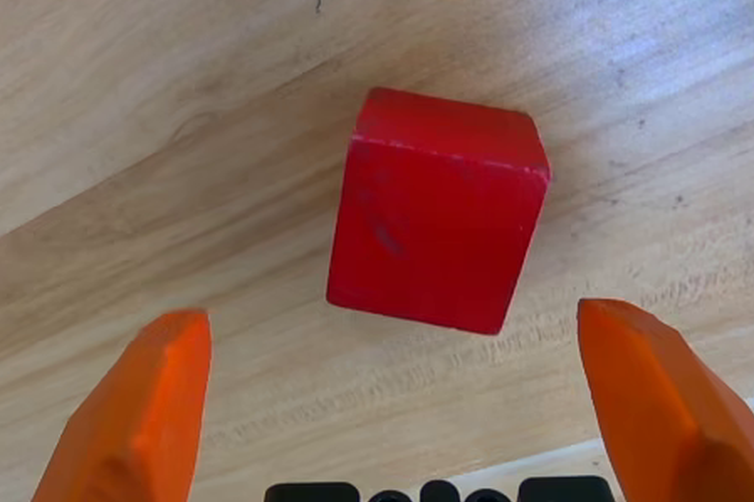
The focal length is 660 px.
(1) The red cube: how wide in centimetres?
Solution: 3.9
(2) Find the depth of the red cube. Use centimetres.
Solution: 13.3
